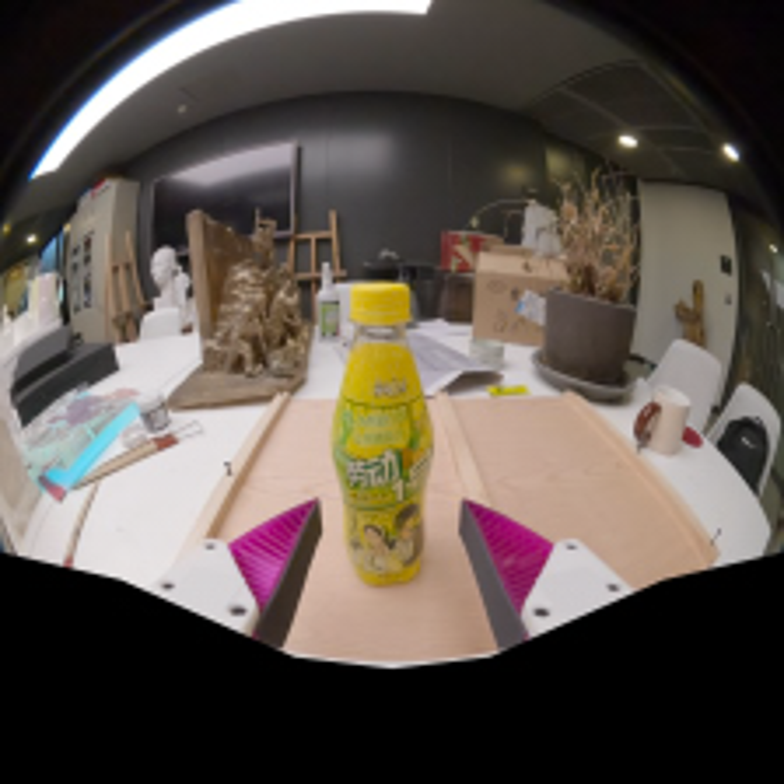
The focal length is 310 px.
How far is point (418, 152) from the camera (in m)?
1.997
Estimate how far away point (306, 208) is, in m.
2.114
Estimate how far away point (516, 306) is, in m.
0.837
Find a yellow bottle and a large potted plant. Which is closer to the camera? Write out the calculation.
Yellow bottle: at (383, 432), depth ≈ 15.7 cm
Large potted plant: at (589, 327), depth ≈ 49.8 cm
Compare the depths: 15.7 < 49.8
Answer: yellow bottle
